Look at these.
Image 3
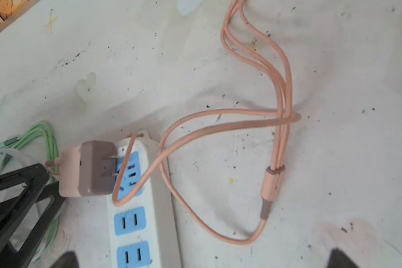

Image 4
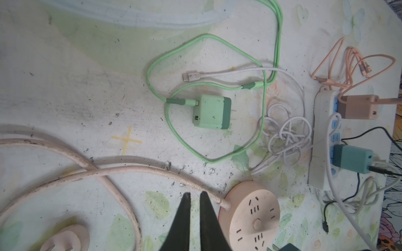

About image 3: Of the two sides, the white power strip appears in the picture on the left.
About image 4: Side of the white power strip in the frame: right.
